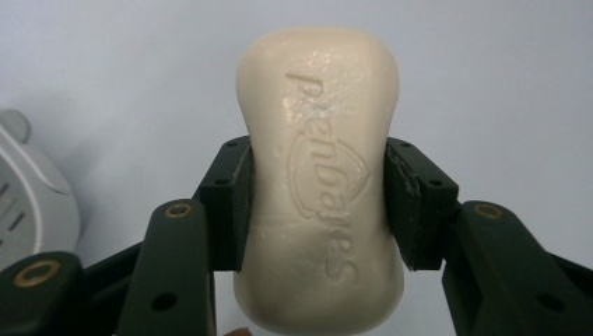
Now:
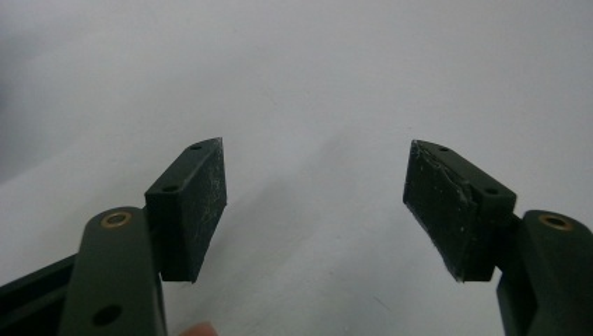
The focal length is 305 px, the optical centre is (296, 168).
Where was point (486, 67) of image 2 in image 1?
[463, 110]
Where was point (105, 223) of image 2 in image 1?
on the gripper
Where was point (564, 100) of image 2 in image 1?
[539, 132]
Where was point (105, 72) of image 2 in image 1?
[137, 180]
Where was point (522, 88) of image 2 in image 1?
[498, 127]
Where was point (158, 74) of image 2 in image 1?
[177, 175]
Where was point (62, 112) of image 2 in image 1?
[116, 221]
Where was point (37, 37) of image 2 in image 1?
[81, 157]
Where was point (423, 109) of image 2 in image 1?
hidden
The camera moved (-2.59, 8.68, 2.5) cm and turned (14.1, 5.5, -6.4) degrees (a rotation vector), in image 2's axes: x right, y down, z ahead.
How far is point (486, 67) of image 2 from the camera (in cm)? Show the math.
In image 1: (463, 110)
Lens distortion: small
Without the rotation = (463, 110) rotated by (-14.1, -5.5, 6.4) degrees = (426, 203)
Shift in y = 203 - 67 = 136 px
Pixels from centre = 203 - 168 = 35 px
Depth = (focal length * move down - pixels from centre * move ahead) / shift = (305 * 8.68 - 35 * 2.5) / 136 = (2647.4 - 87.5) / 136 = 2559.9 / 136 = 18.8 cm
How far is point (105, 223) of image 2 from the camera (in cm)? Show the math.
In image 1: it moves with the camera, so can't triangulate
Estimated depth ~ 7.0 cm
